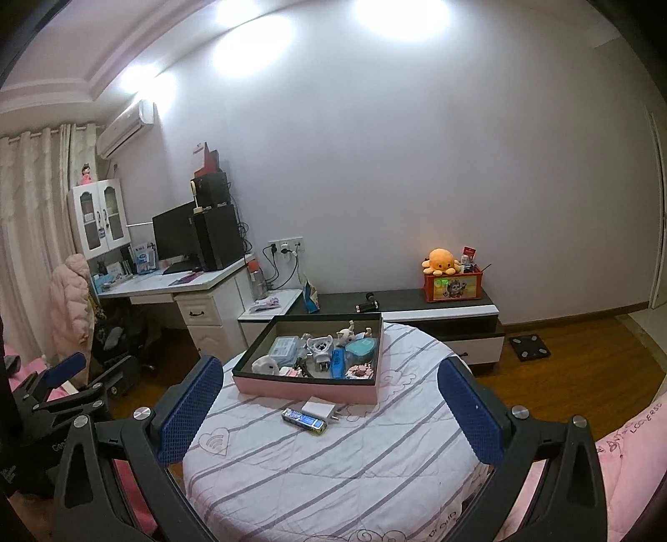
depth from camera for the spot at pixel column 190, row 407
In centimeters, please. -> 7.7 centimeters.
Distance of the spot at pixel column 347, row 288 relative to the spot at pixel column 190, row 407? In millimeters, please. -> 1591 millimeters.
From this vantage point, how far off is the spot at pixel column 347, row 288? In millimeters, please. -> 1657 millimeters.
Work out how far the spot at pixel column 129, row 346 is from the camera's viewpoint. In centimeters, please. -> 151.8 centimeters.
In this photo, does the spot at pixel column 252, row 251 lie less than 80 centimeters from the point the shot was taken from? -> No.
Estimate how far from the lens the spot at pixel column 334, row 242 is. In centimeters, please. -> 156.9 centimeters.
